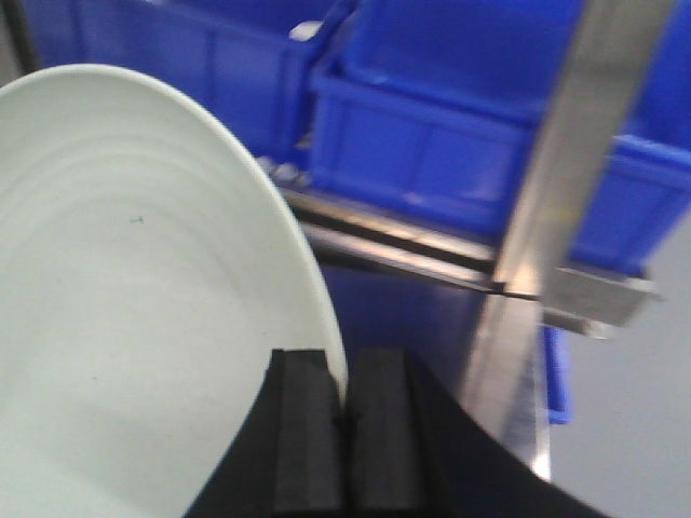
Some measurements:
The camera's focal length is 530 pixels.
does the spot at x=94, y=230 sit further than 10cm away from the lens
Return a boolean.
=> true
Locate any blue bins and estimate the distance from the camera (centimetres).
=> x=454, y=140, 59.9cm
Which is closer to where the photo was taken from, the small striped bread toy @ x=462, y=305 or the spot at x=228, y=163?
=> no small striped bread toy in view
